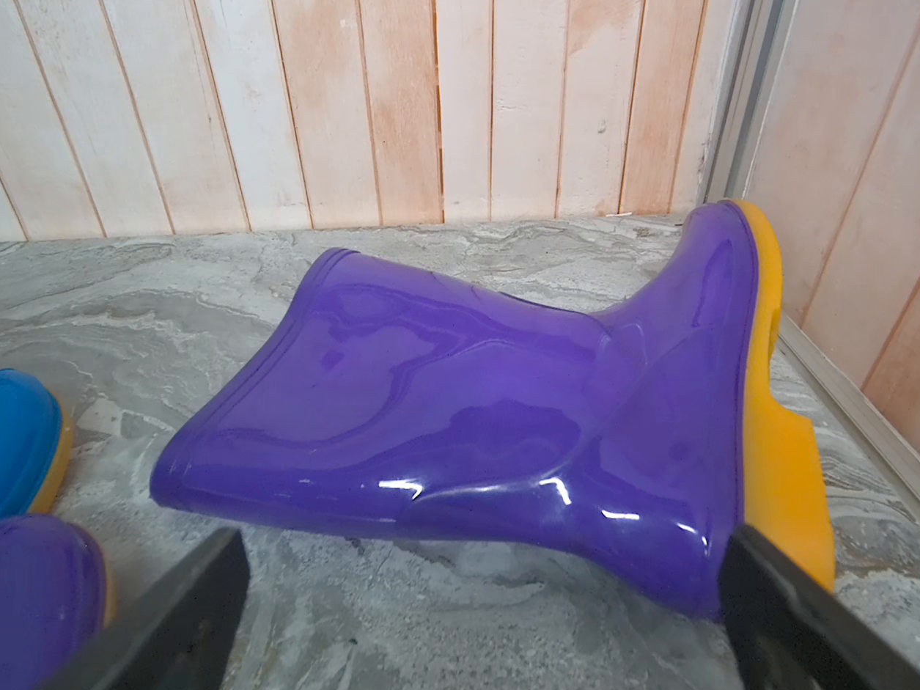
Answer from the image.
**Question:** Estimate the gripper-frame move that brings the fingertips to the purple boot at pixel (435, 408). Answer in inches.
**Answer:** left: 1.0 inches, down: 2.5 inches and forward: 4.4 inches

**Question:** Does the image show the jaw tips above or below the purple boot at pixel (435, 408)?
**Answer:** below

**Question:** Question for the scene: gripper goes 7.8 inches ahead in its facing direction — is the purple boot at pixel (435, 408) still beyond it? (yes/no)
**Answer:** no

